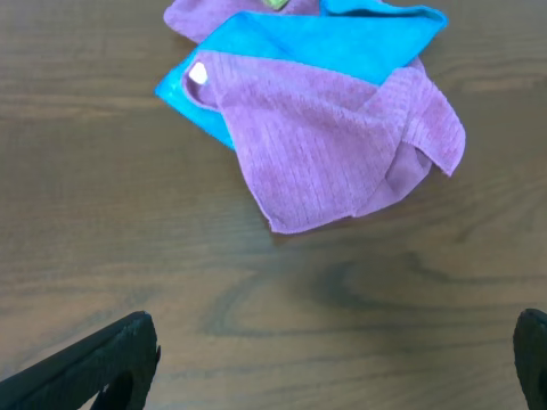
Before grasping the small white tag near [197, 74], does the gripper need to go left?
Yes.
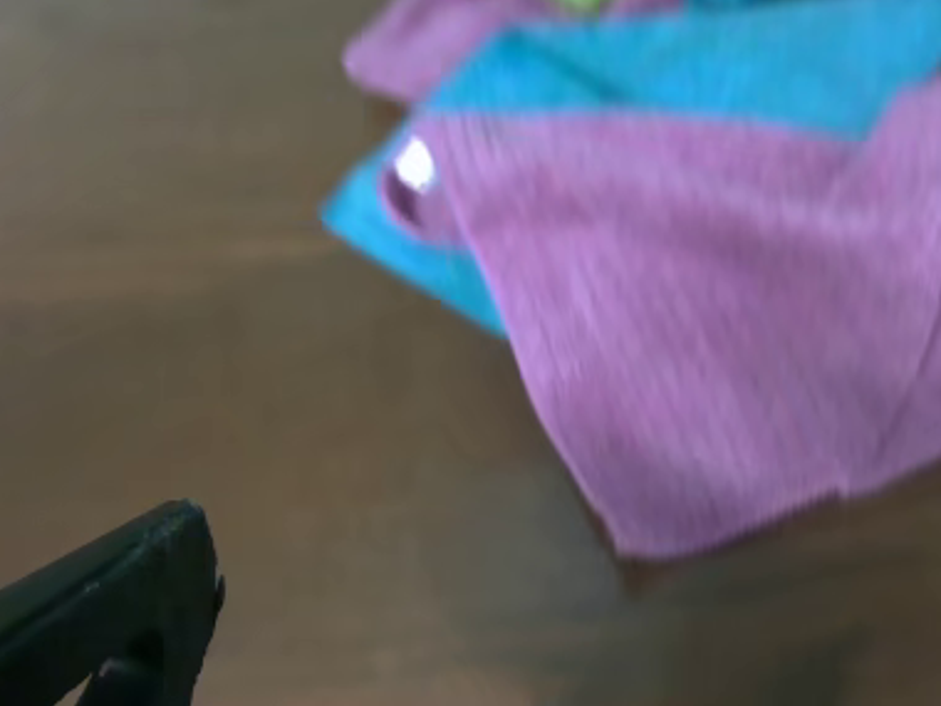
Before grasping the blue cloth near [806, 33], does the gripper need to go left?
No.
